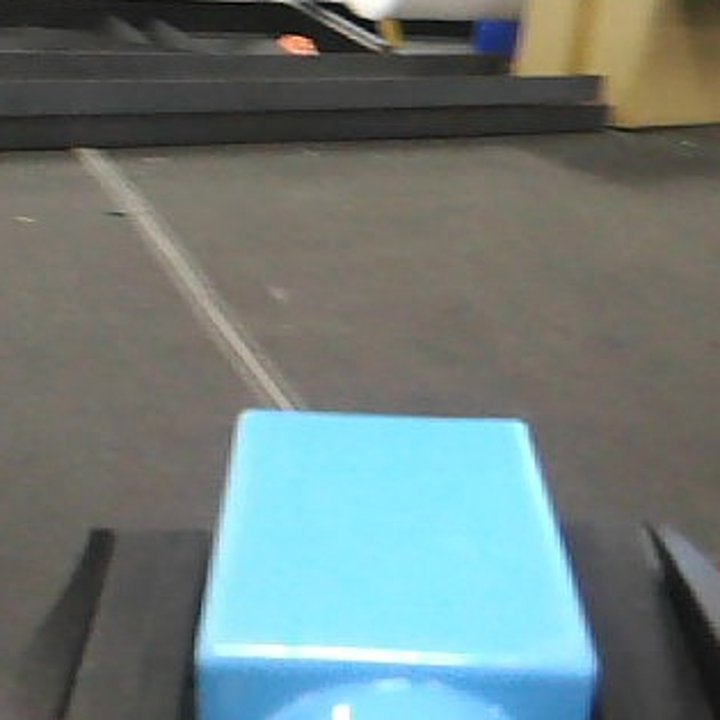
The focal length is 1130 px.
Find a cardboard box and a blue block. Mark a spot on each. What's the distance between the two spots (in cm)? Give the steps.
Cardboard box: pixel (691, 33), depth ≈ 156.1 cm
Blue block: pixel (398, 666), depth ≈ 8.4 cm
Gap across the image ≈ 59.0 cm
Depth gap = 156.1 - 8.4 = 147.7 cm
Straight-line distance = sqrt(gap across the image^2 + depth gap^2) = sqrt(59.0^2 + 147.7^2) = 159.0 cm
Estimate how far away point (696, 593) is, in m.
0.104
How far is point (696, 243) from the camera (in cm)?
125.5
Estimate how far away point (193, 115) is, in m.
1.361
